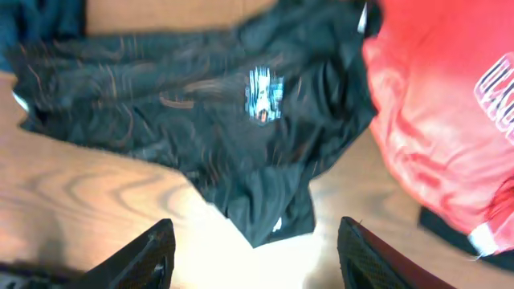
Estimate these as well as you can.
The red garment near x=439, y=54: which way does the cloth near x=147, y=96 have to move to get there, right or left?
Right

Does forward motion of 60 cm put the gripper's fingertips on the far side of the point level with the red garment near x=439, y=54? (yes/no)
Yes

